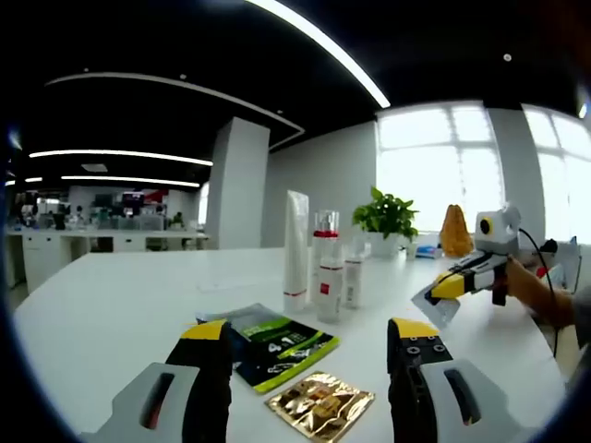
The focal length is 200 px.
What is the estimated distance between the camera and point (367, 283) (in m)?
0.47

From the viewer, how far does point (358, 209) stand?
108.3cm

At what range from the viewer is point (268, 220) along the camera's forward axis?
3743 millimetres

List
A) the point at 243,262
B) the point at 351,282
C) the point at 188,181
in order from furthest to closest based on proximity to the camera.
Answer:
the point at 188,181 > the point at 243,262 > the point at 351,282

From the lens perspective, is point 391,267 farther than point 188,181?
No

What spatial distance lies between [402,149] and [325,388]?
2706 mm

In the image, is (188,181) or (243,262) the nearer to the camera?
(243,262)

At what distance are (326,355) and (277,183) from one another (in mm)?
3669

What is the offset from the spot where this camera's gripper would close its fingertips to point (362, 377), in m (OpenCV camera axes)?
(0.055, 0.084, 0.015)

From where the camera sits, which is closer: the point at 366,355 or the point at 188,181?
the point at 366,355

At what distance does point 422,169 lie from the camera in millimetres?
2022

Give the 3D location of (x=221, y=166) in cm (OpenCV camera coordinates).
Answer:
(-122.4, -96.5, 255.4)

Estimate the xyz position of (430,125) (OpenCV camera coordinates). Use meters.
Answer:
(1.632, -1.391, 1.879)

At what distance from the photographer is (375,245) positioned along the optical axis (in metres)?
0.94

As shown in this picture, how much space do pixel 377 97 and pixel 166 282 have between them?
2.60 m

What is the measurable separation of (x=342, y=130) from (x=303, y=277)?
303.0 centimetres

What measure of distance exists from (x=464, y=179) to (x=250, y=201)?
9.492 feet

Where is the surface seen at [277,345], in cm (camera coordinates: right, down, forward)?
(-3.1, 12.4, 18.9)

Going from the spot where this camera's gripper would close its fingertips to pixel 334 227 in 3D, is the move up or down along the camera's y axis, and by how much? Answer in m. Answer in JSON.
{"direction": "up", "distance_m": 0.060}

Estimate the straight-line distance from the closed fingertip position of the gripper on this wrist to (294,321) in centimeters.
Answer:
14.7

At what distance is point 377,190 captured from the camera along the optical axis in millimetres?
1053

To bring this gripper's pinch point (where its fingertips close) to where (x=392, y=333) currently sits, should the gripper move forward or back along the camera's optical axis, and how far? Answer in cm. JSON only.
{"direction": "back", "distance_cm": 3.2}

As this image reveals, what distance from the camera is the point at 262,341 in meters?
0.20

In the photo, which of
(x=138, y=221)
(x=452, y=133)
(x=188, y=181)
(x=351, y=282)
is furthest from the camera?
(x=188, y=181)

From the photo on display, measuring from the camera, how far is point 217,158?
105.31 inches

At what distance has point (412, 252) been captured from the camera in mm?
927

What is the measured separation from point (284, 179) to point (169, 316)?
3.49m
